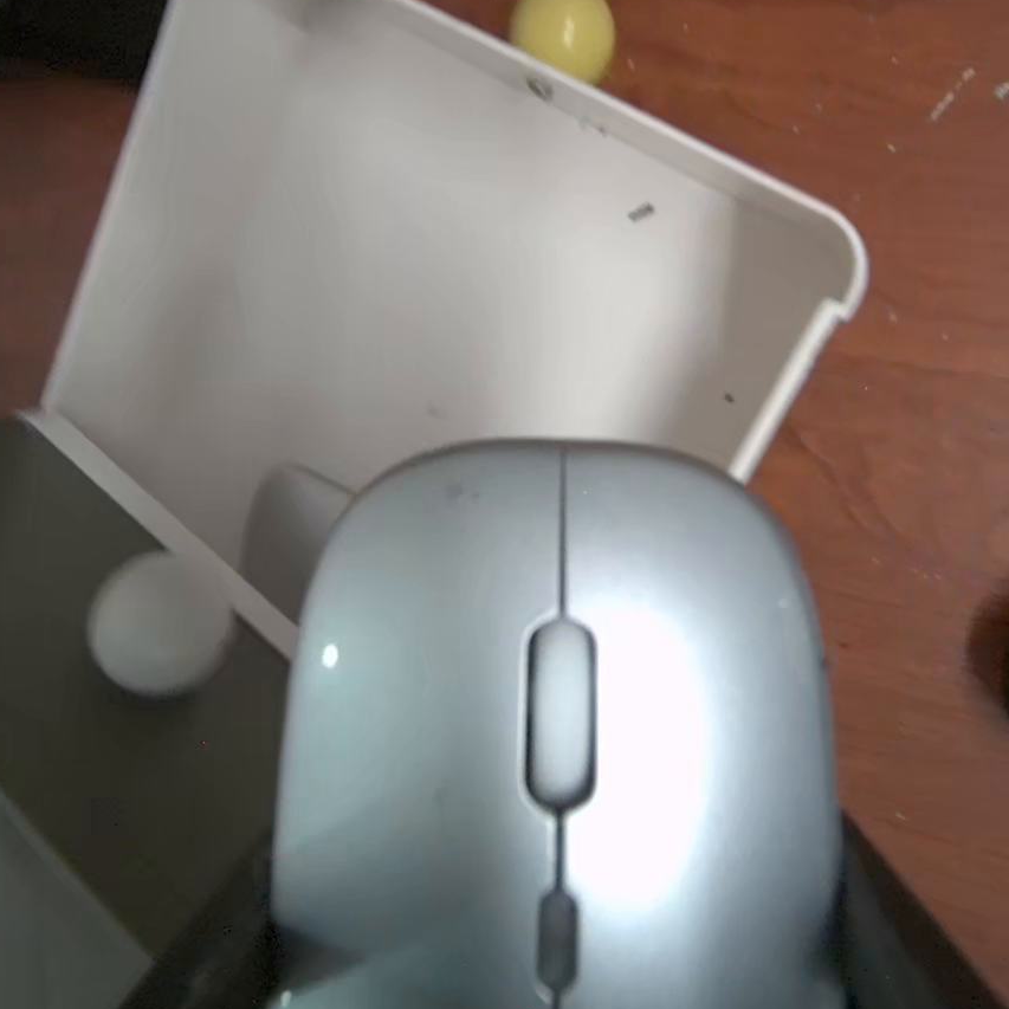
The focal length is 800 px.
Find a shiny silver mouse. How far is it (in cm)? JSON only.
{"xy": [562, 822], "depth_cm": 7.5}
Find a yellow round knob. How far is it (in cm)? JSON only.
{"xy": [562, 19], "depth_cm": 24.9}
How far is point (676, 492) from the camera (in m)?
0.09
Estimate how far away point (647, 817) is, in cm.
7.6
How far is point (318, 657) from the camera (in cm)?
8.1
